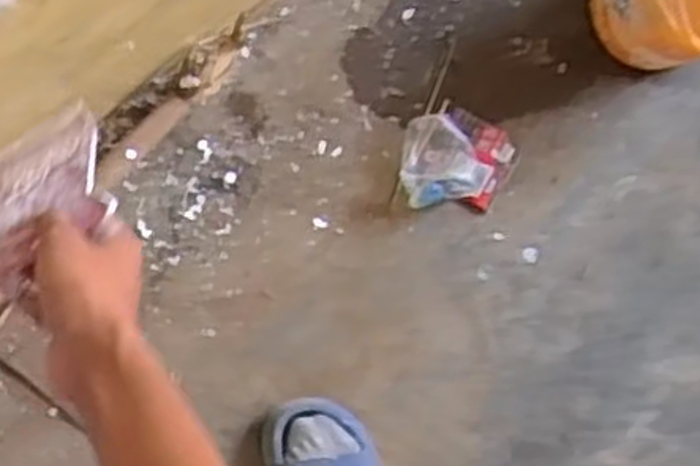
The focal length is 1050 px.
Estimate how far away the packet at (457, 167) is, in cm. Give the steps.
Edges: (400, 159), (514, 159)
Actual span ≈ 12.2 cm
Span in the image = 514 − 400 = 114 px
Depth = focal length × actual span ÷ span in the image = 1050 × 12.2 ÷ 114 = 112.4 cm
